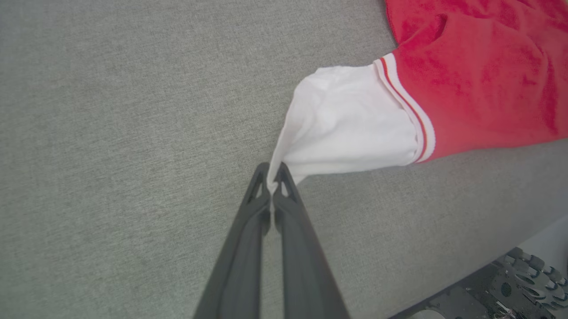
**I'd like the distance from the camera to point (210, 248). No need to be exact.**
16 cm

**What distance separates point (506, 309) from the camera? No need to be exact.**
38 cm

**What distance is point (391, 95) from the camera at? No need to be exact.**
17 cm

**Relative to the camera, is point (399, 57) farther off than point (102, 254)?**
yes

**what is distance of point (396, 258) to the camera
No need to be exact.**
18 cm

